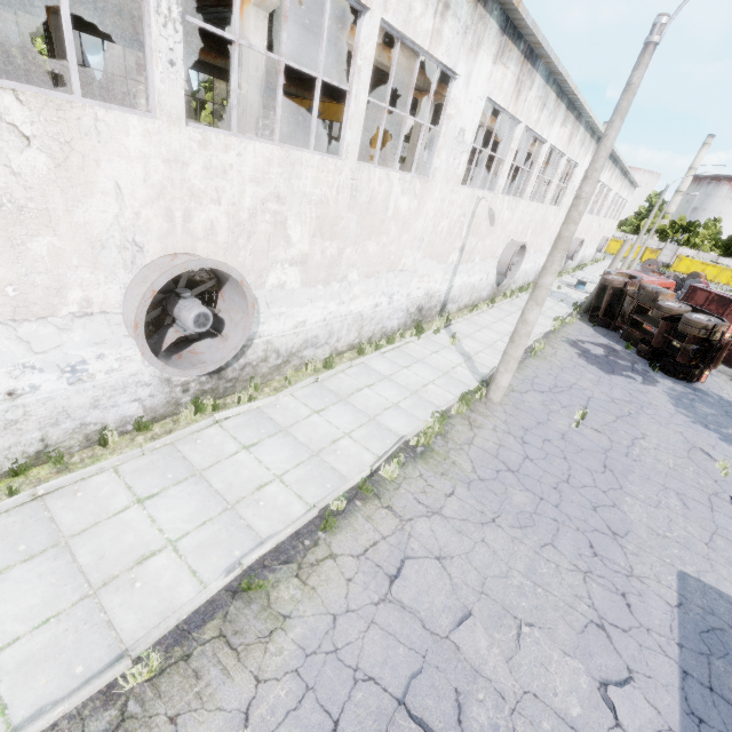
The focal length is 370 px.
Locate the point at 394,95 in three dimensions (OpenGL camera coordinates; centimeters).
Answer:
(205, 1976, -2673)

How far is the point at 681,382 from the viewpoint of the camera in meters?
15.9

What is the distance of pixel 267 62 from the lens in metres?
23.6

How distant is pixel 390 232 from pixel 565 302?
18944mm

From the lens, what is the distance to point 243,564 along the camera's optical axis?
5.29m

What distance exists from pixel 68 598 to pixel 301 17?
12.6m

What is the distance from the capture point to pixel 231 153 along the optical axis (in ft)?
20.6

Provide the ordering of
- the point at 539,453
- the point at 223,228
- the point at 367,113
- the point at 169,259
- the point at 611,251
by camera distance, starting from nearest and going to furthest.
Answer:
the point at 169,259, the point at 223,228, the point at 539,453, the point at 367,113, the point at 611,251

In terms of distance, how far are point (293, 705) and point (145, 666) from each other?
1.75 meters

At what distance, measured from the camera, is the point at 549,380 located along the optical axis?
13.3 meters

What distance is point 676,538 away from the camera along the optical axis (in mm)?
7688

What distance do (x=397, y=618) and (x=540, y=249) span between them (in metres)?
25.9

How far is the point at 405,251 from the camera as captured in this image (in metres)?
12.0

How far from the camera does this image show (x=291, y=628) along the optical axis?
15.8 feet

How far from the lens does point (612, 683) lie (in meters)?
5.04

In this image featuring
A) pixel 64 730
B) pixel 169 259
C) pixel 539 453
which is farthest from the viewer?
pixel 539 453

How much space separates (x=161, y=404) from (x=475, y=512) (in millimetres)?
6642

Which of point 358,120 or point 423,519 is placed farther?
point 358,120

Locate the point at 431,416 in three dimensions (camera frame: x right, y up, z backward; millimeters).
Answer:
(1687, -1306, -9391)

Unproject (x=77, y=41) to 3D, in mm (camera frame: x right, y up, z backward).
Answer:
(-50747, 56977, -64312)

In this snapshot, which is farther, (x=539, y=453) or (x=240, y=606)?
(x=539, y=453)

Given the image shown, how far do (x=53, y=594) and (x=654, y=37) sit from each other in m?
13.5
